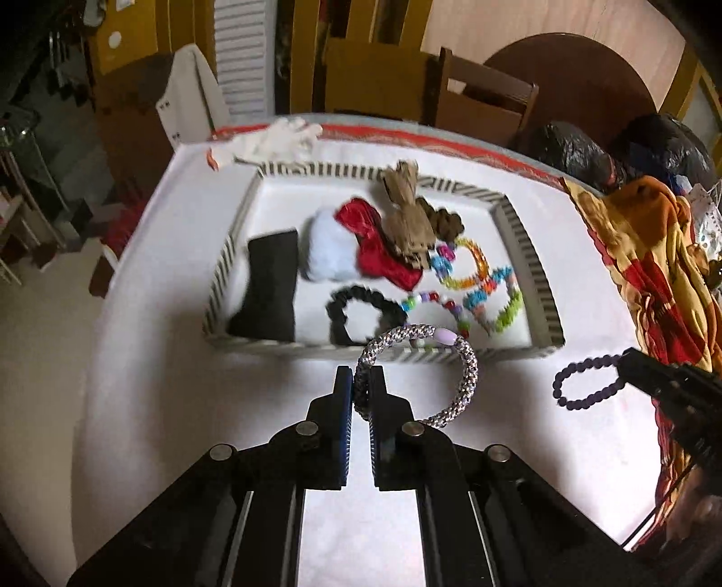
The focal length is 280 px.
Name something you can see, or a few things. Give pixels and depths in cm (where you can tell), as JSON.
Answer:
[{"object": "black band", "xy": [270, 289]}, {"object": "white puff", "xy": [326, 251], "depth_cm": 23.4}, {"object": "striped tray", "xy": [525, 256], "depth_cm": 29.4}, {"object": "white glove", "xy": [275, 140], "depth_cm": 37.1}, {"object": "purple bracelet", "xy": [582, 382]}, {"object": "patterned cloth", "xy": [650, 271]}]

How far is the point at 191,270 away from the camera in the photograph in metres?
0.25

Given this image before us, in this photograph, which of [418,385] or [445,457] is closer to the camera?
[445,457]

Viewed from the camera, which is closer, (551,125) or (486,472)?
(486,472)

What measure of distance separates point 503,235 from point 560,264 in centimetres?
11.1

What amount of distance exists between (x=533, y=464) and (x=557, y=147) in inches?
34.96

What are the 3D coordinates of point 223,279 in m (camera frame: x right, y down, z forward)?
(-0.121, -0.021, 0.221)

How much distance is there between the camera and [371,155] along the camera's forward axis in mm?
391

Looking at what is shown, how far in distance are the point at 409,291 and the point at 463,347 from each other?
13.8cm

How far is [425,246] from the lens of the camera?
0.838ft

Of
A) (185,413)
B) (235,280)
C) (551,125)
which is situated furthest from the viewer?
(551,125)

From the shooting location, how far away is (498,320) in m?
0.26

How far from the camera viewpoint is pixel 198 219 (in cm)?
28.5

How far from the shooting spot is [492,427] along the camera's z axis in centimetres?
21.0

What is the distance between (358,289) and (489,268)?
6.45 inches

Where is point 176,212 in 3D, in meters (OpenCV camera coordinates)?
(-0.241, -0.118, 0.288)

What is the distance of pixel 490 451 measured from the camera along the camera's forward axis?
66 mm

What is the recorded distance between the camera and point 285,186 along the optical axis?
320 millimetres
